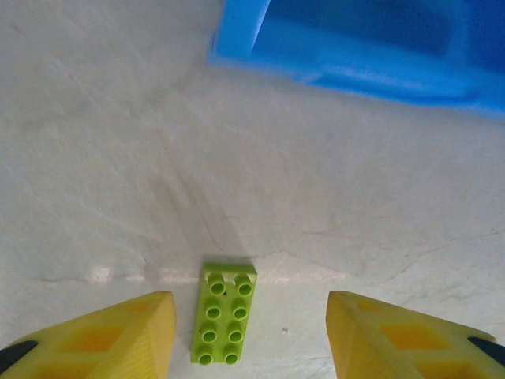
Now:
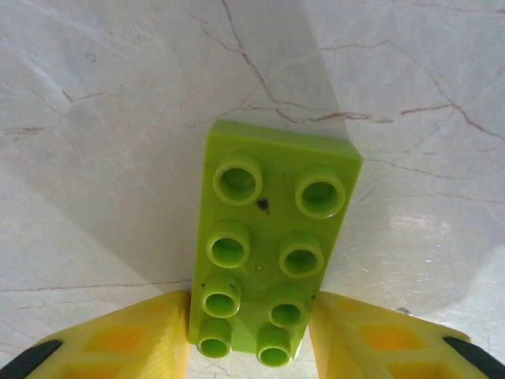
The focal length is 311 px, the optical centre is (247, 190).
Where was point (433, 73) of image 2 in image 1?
[276, 242]
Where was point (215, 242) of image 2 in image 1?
[208, 310]
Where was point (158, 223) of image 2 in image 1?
[177, 307]
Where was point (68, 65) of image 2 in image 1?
[148, 250]
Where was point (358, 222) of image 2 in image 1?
[260, 294]
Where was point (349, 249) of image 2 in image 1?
[258, 305]
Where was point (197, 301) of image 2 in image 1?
[199, 336]
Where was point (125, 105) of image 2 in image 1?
[169, 262]
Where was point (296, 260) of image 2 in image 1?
[238, 312]
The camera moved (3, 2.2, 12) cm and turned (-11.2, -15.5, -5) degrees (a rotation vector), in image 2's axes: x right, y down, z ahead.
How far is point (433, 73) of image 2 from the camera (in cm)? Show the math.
Same point in image 1: (276, 242)
Lens distortion: small
With the camera's turn undone = (276, 242) rotated by (11.2, 15.5, 5) degrees = (362, 188)
Parallax in y = 188 - 73 = 115 px
Pixels from centre = 188 - 190 = -2 px
Depth = (focal length * move down - pixels from centre * move ahead) / parallax = (311 * 2.2 - (-2) * 12) / 115 = (684.2 - (-24)) / 115 = 708.2 / 115 = 6.2 cm
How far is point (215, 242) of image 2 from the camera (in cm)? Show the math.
Same point in image 1: (208, 310)
Lens distortion: small
With the camera's turn undone = (208, 310) rotated by (11.2, 15.5, 5) degrees = (285, 244)
Parallax in x = 285 - 215 = 70 px
Pixels from centre = 285 - 247 = 38 px
Depth = (focal length * move right - pixels from centre * move ahead) / parallax = (311 * 3 - 38 * 12) / 70 = (933 - 456) / 70 = 477 / 70 = 6.8 cm
